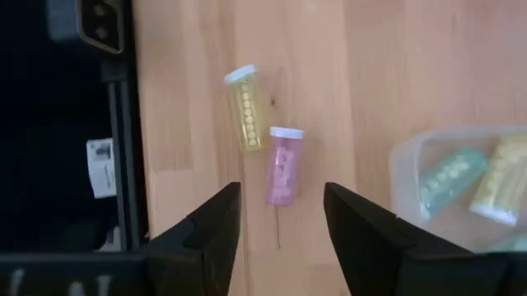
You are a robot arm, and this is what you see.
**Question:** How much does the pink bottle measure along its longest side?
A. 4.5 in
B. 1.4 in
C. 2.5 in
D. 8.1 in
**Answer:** C

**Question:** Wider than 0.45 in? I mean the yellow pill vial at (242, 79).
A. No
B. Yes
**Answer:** B

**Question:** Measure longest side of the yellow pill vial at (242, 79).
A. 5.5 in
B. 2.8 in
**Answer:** B

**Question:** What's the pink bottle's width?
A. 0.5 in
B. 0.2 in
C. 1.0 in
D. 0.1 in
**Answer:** C

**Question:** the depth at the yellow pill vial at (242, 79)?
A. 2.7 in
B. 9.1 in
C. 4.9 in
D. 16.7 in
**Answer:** B

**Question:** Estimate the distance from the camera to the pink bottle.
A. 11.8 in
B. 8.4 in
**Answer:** B

